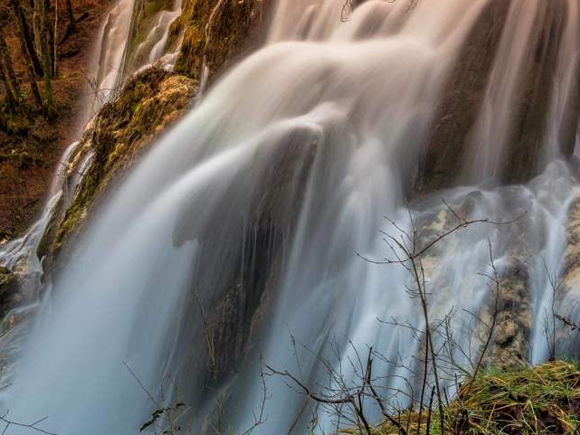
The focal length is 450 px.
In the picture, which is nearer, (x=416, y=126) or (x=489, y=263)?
(x=489, y=263)

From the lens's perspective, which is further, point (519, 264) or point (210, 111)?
point (210, 111)

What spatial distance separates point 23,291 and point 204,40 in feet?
16.7

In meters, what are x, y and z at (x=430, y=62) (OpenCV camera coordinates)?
(1.84, -2.07, 6.10)

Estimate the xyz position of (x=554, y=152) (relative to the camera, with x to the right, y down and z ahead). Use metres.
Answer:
(3.06, -0.77, 5.50)

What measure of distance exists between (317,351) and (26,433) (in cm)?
319

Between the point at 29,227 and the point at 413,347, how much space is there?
7.95m

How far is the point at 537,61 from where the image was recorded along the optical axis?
5.64 m

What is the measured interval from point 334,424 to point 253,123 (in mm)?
4004

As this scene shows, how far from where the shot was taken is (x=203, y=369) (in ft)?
15.2

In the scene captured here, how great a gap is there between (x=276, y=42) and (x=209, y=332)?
496 centimetres

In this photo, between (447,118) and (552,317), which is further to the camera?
(447,118)

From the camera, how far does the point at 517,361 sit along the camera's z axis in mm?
4036

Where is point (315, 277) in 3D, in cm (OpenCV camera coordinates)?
(25, 64, 494)

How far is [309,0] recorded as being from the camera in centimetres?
756

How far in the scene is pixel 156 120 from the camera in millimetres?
6996

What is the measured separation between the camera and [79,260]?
6.11 m

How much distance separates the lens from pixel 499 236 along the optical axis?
4.78m

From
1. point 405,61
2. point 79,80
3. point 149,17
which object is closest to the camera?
point 405,61

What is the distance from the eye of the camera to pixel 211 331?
15.5 ft

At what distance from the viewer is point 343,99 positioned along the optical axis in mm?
6055

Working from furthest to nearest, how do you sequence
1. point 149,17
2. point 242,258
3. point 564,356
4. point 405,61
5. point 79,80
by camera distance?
point 79,80 → point 149,17 → point 405,61 → point 242,258 → point 564,356

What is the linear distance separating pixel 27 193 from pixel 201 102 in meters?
5.29
